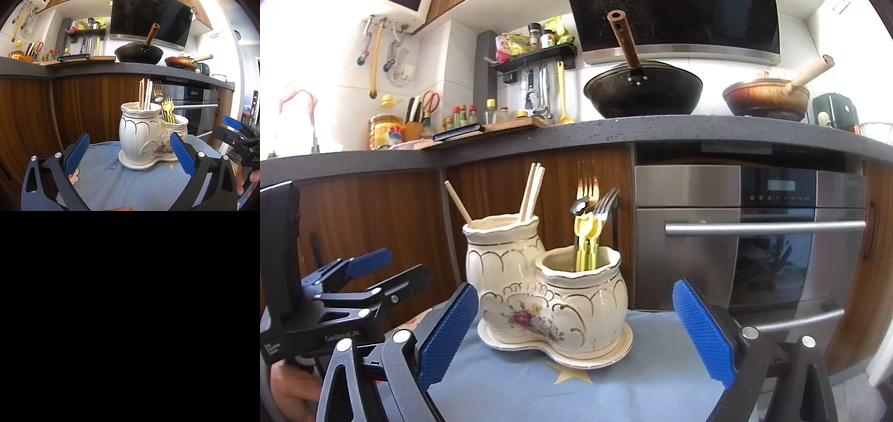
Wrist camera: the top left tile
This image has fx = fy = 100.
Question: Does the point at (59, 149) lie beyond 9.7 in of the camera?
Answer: Yes.

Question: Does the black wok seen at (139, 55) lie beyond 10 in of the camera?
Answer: Yes.

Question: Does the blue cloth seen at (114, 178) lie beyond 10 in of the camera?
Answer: No.

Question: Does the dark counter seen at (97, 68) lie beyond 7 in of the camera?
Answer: Yes.

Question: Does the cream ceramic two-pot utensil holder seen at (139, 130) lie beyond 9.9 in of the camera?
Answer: No.

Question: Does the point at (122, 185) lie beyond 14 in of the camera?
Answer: No.

